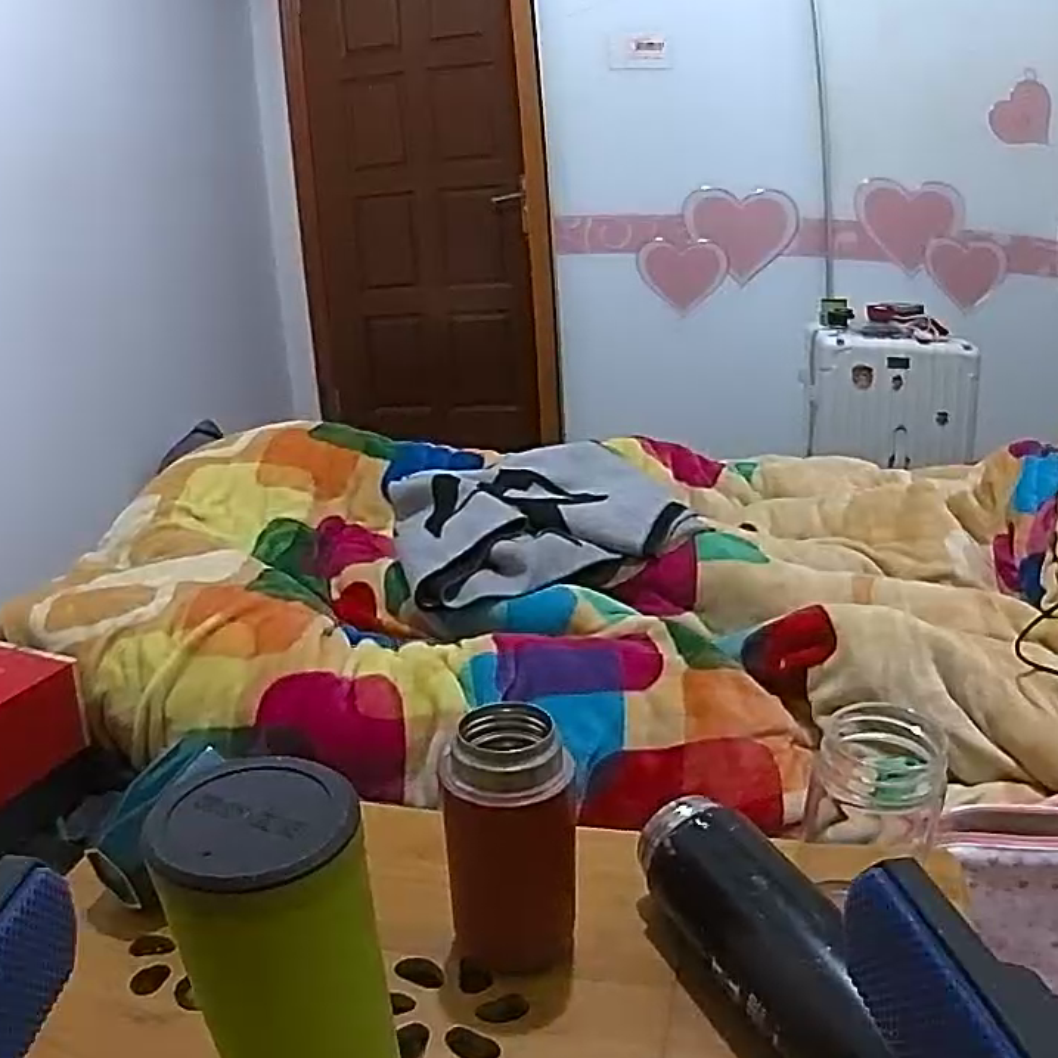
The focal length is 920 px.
Which side of the photo is the cup on, left or right?
(a) right
(b) left

(b) left

After turning this image a quarter turn counterclockwise, is the brown flask below or above the black bottle at <778, 993>?
(a) below
(b) above

(a) below

Would pulling the black bottle at <778, 993> to the left bring it closer to the centre of the photo?
(a) no
(b) yes

(b) yes

Told to pick the object farther right in the photo, which should the robot choose: the brown flask or the cup?
(a) the brown flask
(b) the cup

(a) the brown flask

In 'the brown flask is ___ the camera than the cup', which phrase, farther from or closer to, would make the sentence wrong?
(a) closer to
(b) farther from

(a) closer to

Which of the brown flask or the cup could the wrist camera touch with a shorter straight move?
(a) the cup
(b) the brown flask

(a) the cup

